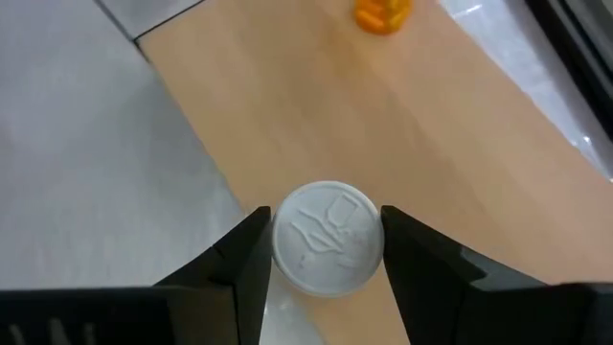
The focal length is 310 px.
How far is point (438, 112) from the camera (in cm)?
20.6
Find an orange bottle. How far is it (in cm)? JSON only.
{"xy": [381, 14], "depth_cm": 20.9}
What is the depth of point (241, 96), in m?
0.21
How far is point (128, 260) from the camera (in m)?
0.23
